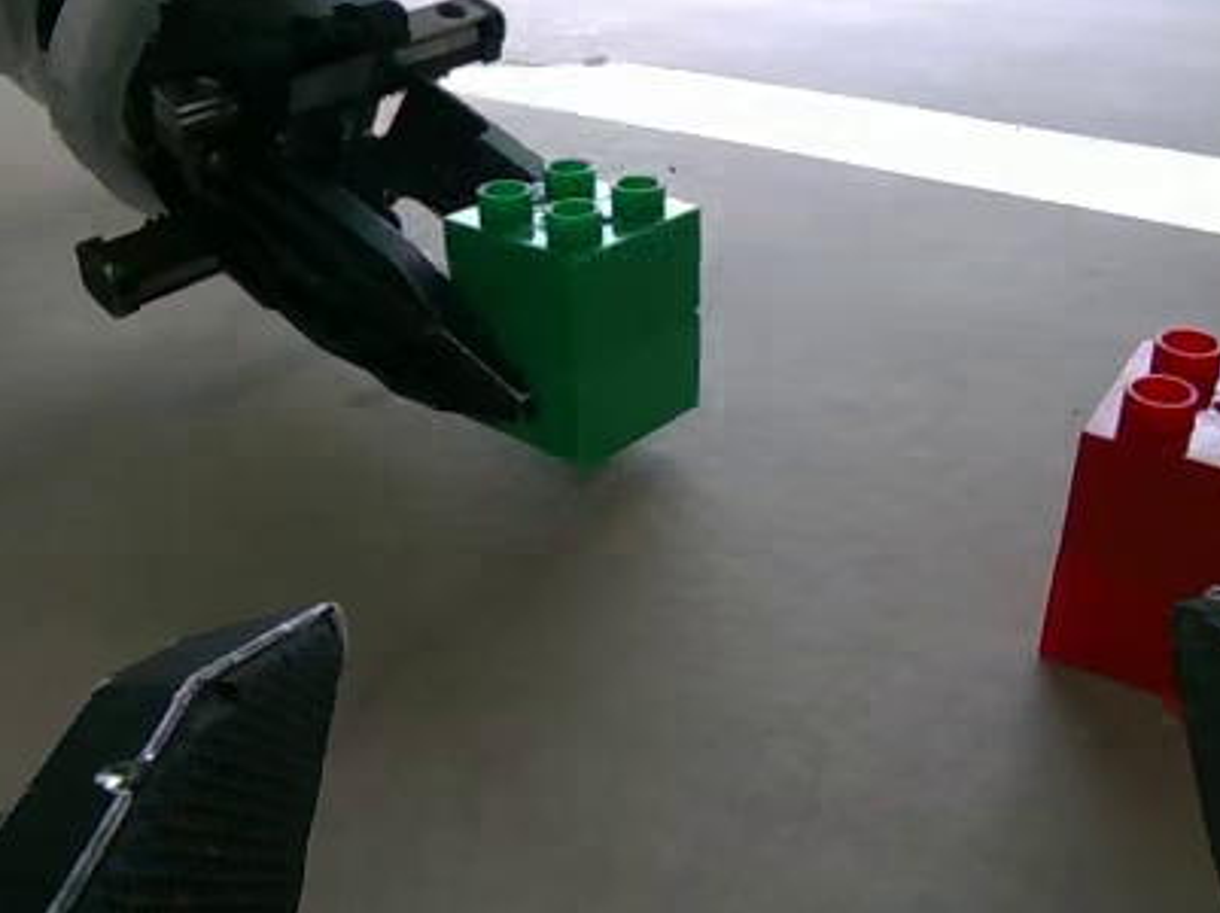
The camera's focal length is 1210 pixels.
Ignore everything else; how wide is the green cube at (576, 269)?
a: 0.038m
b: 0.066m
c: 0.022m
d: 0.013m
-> a: 0.038m
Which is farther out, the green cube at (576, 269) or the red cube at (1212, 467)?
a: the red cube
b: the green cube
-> b: the green cube
